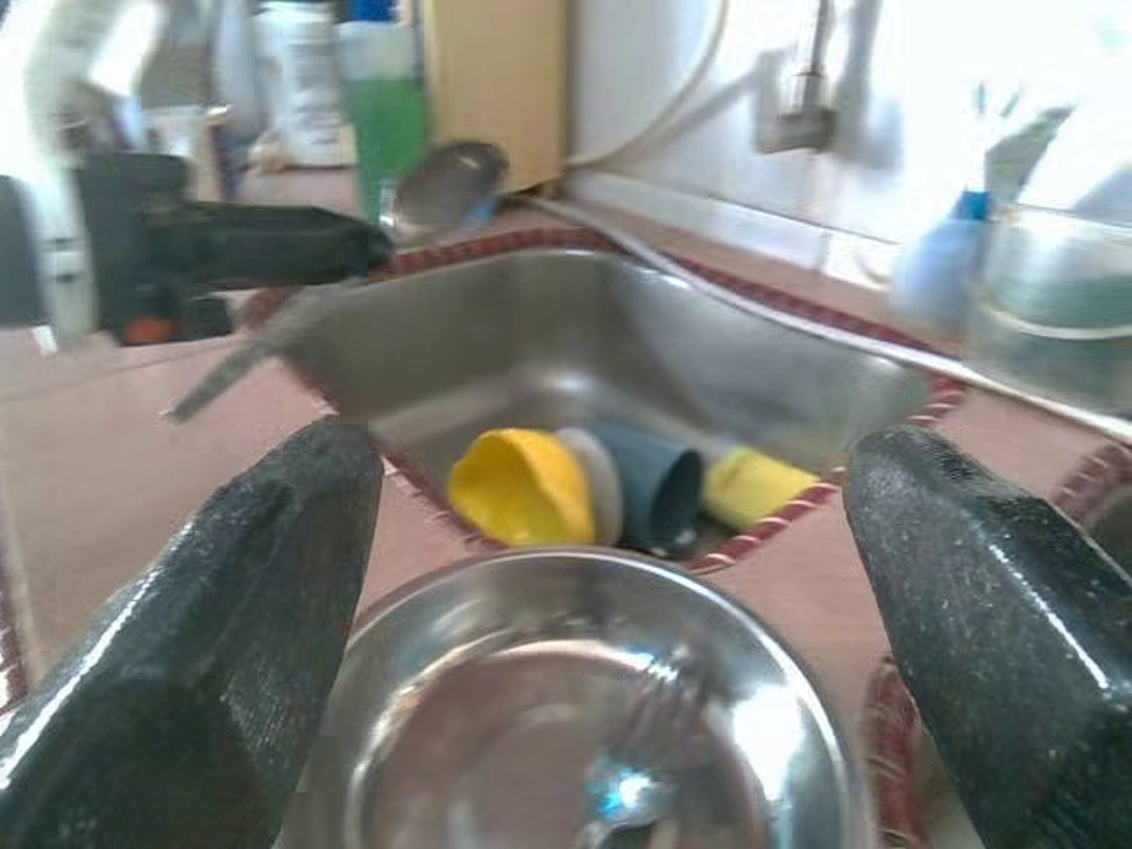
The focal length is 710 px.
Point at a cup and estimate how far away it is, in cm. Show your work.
Location: (658, 469)
Edges: (640, 430), (675, 539)
Span in the image = sqrt((675 - 640)^2 + (539 - 430)^2) = 114 px
Real span: about 8.3 cm
Depth = focal length * real span / span in the image = 710 * 8.3 / 114 = 51.7 cm
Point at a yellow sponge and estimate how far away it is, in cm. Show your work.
Location: (749, 485)
Edges: (707, 512), (779, 461)
Span in the image = sqrt((779 - 707)^2 + (512 - 461)^2) = 88 px
Real span: about 6.7 cm
Depth = focal length * real span / span in the image = 710 * 6.7 / 88 = 54.1 cm
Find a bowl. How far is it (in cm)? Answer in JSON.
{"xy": [489, 676], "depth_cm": 22.1}
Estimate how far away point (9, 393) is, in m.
0.383
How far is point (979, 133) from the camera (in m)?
0.390
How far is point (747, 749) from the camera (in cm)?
19.5
